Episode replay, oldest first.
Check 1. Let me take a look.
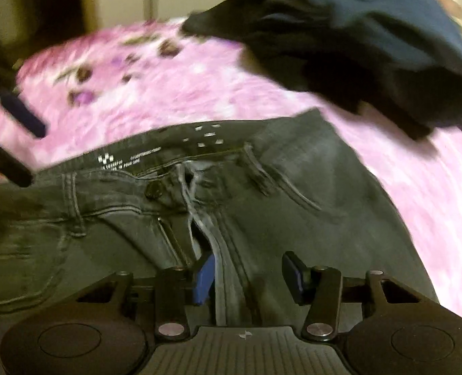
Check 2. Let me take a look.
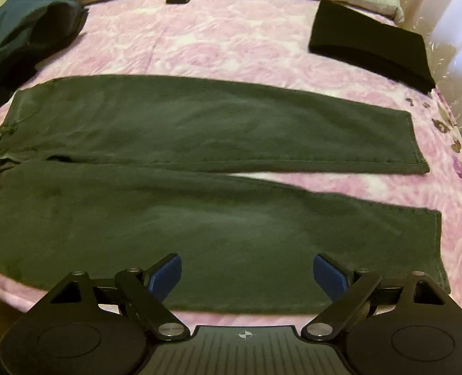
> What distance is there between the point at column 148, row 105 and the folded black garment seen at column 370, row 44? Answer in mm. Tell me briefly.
Somewhere around 510 mm.
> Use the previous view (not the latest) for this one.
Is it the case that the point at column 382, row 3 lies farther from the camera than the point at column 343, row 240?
yes
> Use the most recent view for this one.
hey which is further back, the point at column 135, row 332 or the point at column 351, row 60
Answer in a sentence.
The point at column 351, row 60 is deeper.
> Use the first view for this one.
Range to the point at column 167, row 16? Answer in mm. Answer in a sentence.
Its depth is about 1103 mm.
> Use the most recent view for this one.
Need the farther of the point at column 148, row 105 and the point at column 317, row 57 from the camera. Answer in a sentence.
The point at column 317, row 57 is further away.
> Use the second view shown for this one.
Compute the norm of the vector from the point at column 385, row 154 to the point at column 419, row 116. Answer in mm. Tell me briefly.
About 191 mm.
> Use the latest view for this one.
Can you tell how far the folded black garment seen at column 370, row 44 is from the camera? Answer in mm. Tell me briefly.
Looks like 452 mm.
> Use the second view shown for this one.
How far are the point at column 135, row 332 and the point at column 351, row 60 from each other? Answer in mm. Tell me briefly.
roughly 629 mm
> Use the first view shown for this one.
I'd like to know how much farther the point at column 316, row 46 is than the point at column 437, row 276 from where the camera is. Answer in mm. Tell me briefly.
130 mm behind.
